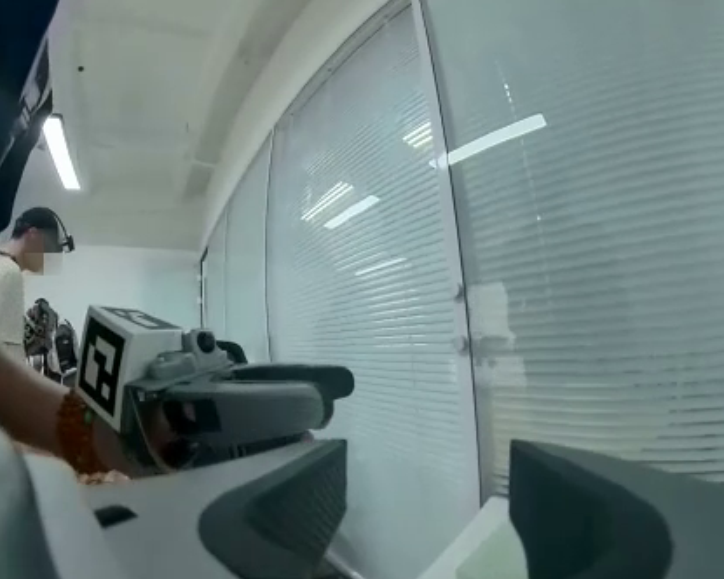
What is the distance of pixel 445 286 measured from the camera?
0.529 metres

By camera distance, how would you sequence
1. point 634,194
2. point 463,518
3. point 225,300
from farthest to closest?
point 225,300, point 463,518, point 634,194

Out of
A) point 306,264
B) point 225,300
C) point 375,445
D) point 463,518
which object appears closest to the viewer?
point 463,518

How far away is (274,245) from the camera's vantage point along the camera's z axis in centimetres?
130.8

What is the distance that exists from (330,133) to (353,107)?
13.9cm

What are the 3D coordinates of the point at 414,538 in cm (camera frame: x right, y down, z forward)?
(11.1, 71.7, 56.3)

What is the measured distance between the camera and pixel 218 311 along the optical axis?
2436 millimetres

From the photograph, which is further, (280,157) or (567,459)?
(280,157)

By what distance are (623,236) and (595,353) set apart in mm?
189

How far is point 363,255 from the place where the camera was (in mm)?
755

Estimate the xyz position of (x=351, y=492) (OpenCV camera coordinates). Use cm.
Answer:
(-7.1, 71.5, 79.5)

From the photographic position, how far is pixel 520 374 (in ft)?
1.279

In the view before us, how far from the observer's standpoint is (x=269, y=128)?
5.141ft

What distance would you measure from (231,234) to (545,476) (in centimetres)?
239.7

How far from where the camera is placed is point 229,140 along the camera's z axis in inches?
99.83

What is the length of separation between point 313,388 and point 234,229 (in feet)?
7.051

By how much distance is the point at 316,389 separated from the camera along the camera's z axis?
0.499 feet

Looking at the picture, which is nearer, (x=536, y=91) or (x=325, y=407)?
(x=325, y=407)

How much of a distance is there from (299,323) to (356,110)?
0.813 metres

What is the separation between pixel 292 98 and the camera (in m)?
1.337

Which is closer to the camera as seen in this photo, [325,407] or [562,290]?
[325,407]

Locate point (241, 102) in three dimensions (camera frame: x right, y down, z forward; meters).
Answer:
(-1.257, -1.835, 2.342)

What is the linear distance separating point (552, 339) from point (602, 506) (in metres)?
0.411
